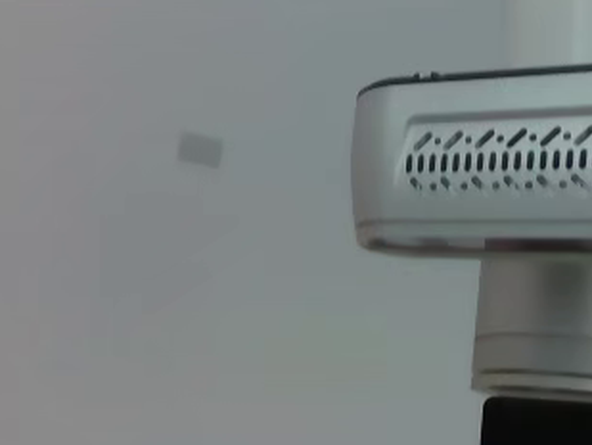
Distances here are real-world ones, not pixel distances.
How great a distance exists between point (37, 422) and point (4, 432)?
0.026 m

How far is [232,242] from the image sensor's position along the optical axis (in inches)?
31.69

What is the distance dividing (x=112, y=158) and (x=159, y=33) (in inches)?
3.57

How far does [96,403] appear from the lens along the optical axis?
0.827m

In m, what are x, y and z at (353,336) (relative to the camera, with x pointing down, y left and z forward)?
(0.079, -0.040, 0.801)

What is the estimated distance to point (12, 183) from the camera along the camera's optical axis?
818mm

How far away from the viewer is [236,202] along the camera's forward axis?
2.632 feet

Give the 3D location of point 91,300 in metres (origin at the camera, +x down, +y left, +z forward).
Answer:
(0.055, 0.145, 0.820)

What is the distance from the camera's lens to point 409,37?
0.778 m

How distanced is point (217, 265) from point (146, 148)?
0.309 feet

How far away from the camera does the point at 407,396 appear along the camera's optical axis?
80.1 cm

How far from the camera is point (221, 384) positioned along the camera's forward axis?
0.815 meters

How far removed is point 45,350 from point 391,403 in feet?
0.821

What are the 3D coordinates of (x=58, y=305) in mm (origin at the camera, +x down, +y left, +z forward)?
(59, 169, 823)

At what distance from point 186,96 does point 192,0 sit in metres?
0.063

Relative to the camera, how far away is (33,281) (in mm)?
824

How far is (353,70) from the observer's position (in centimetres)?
78.4

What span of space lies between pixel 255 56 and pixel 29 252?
21.1 cm
